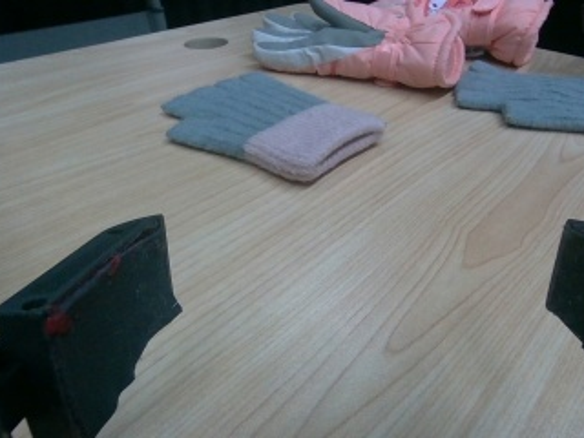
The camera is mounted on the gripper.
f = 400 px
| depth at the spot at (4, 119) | 31.2 centimeters |
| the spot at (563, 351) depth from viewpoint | 13.7 centimeters |
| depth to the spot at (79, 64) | 41.3 centimeters |
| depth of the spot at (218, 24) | 53.6 centimeters |
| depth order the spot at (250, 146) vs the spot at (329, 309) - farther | The spot at (250, 146) |
